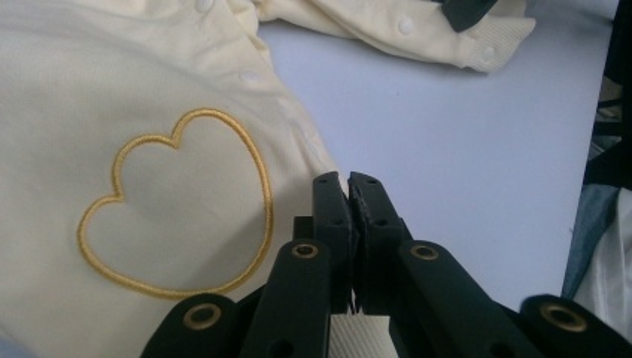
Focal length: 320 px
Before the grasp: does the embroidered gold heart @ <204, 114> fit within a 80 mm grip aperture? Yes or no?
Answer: Yes
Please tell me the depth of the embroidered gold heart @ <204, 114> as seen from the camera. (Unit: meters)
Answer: About 0.128 m from the camera.
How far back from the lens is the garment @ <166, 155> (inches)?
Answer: Its depth is about 4.7 in.
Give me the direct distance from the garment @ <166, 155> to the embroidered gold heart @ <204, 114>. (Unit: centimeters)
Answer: 2.3 cm
